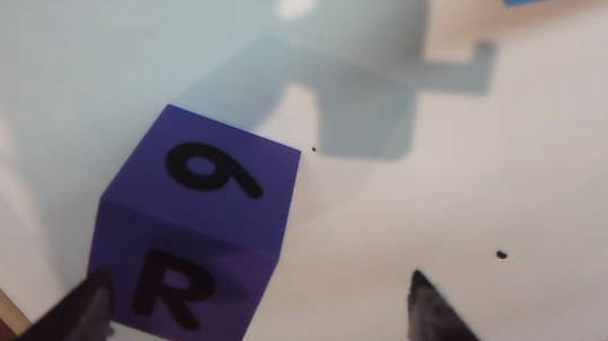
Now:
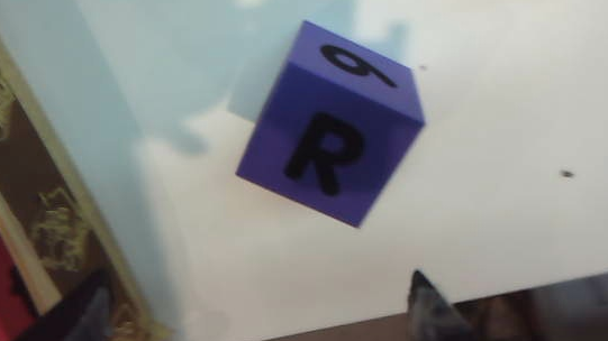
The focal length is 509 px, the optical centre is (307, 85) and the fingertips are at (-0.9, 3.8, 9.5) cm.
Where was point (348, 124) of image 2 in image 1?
[188, 260]
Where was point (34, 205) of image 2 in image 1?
out of view
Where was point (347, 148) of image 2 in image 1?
[195, 284]
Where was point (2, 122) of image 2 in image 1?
out of view
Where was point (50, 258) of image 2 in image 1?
out of view
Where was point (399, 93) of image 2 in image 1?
[261, 207]
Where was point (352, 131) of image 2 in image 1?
[195, 267]
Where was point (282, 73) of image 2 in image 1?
[99, 210]
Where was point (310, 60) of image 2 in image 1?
[138, 189]
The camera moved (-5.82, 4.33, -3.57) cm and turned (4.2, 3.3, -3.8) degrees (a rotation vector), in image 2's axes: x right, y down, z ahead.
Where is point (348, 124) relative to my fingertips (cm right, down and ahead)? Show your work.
Match in image 1: (188, 260)
Lens distortion: small
Without the rotation = (188, 260) rotated by (-4.2, -3.3, 3.8) degrees = (140, 296)
Disparity in x = 140 − 348 = -208 px
Pixels from centre = 140 − 307 = -167 px
Depth = (focal length × move right − pixels from centre × move ahead) ÷ disparity = (509 × (-5.82) − (-167) × (-3.57)) ÷ (-208) = (-2962.38 − 596.19) ÷ (-208) = -3558.57 ÷ (-208) = 17.1 cm
Right of the camera = (x − centre x) × depth ÷ focal length = (348 − 307) × 17.1 ÷ 509 = 1.4 cm
Down from the camera = (y − centre y) × depth ÷ focal length = (124 − 85) × 17.1 ÷ 509 = 1.3 cm
From the fingertips = (right, down, depth) − fingertips = (1.4, 1.3, 17.1) − (-0.9, 3.8, 9.5) = (2.3, -2.5, 7.6) cm
Between the fingers? no
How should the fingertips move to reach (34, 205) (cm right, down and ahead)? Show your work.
Match in image 1: out of view, so can't triangulate
Depth ≈ 22.8 cm
Right of the camera = (x − centre x) × depth ÷ focal length = (34 − 307) × 22.8 ÷ 509 = -12.2 cm
Down from the camera = (y − centre y) × depth ÷ focal length = (205 − 85) × 22.8 ÷ 509 = 5.4 cm
From the fingertips = (right, down, depth) − fingertips = (-12.2, 5.4, 22.8) − (-0.9, 3.8, 9.5) = (-11.3, 1.6, 13.3) cm
Between the fingers? no
